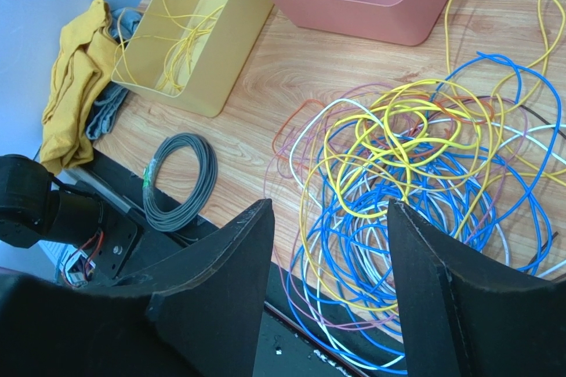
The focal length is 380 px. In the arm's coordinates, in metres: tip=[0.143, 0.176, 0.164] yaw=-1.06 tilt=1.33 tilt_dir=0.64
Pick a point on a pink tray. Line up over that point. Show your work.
Pink tray: pixel (325, 4)
Going straight down, the gripper lands at: (432, 265)
Gap right in the picture ≈ -0.057 m
Gap up in the picture ≈ 0.237 m
Picture right, in the arm's axes = (cos(yaw), sin(yaw)) = (cos(-1.06), sin(-1.06)) = (0.489, -0.872)
Picture up, in the arm's axes = (-sin(yaw), cos(yaw)) = (0.872, 0.489)
Move = gap right × picture right + gap up × picture up = -0.057 × (0.489, -0.872) + 0.237 × (0.872, 0.489) = (0.179, 0.166) m
Target = tip + move = (0.143, 0.176) + (0.179, 0.166) = (0.322, 0.342) m
Distance to move = √(0.179² + 0.166²) = 0.244 m
Lined up to begin with (within 0.02 m)? 0.244 ≥ 0.02, so no
